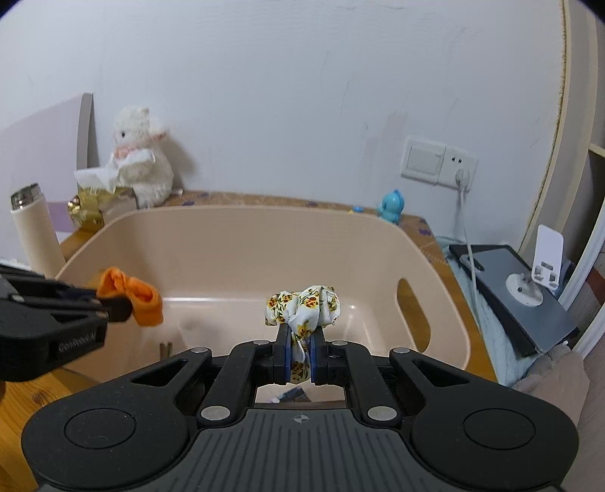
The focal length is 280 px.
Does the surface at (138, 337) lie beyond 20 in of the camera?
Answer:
No
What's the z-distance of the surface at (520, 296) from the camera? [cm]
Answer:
43.1 cm
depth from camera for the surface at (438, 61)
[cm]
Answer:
40.6 cm
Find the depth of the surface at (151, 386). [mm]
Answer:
61 mm
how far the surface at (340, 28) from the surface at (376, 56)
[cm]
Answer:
9.0 cm
